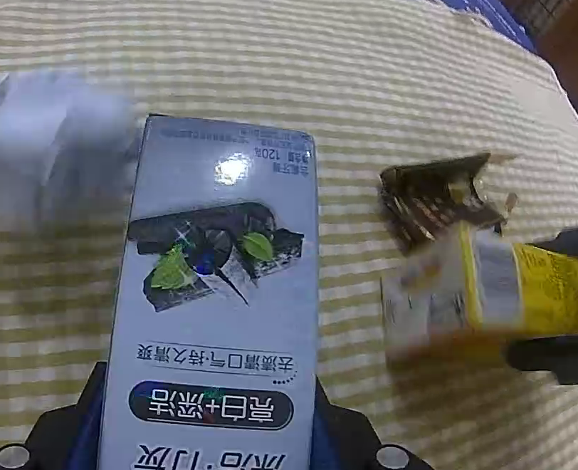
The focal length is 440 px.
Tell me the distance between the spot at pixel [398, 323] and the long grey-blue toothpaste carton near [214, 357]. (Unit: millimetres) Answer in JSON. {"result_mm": 104}
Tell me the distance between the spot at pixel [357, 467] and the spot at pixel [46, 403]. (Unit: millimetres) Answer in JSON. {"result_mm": 107}
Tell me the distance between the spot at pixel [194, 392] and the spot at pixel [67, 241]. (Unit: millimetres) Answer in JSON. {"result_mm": 97}
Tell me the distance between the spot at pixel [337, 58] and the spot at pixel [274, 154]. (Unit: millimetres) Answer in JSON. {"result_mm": 177}
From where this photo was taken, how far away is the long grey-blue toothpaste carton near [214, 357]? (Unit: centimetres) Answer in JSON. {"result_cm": 9.1}
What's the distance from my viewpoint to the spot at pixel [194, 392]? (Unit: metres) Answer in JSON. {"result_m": 0.086}
